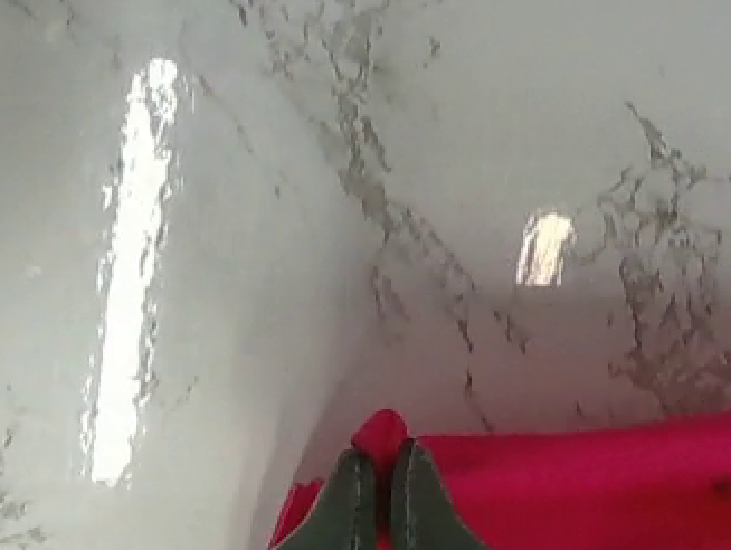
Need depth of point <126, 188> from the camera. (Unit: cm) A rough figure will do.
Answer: 18
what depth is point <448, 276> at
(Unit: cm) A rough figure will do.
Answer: 18
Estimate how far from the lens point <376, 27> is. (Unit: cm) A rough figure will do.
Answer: 17
